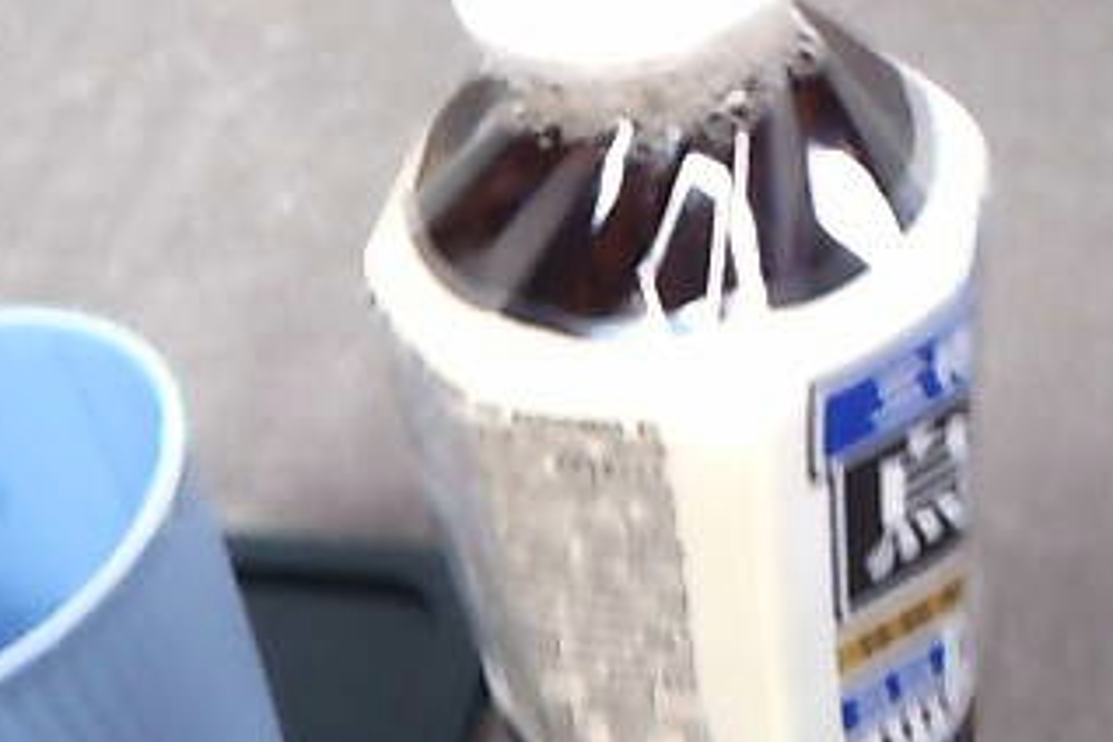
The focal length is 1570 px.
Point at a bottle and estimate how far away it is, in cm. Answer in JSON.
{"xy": [708, 467], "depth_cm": 14.5}
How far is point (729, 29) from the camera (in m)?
0.138
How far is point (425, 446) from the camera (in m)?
0.150
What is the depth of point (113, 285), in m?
0.438
